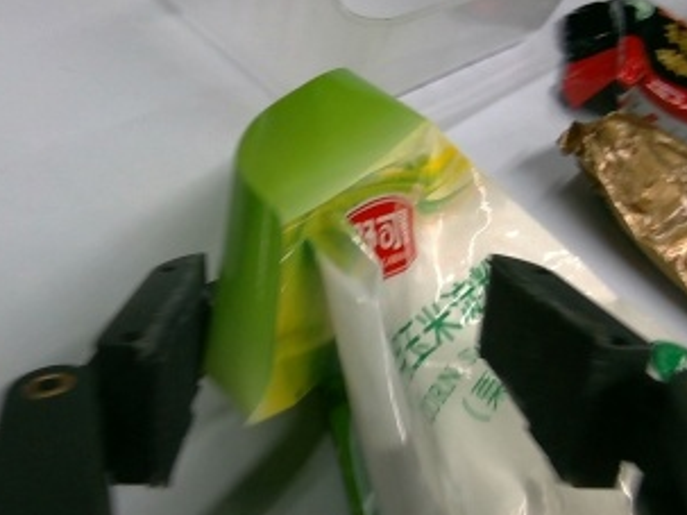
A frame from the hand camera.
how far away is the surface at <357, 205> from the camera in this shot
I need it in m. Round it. 0.10
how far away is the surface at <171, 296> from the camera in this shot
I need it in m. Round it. 0.08
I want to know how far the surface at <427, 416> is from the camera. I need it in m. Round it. 0.11
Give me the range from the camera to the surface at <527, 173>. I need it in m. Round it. 0.24
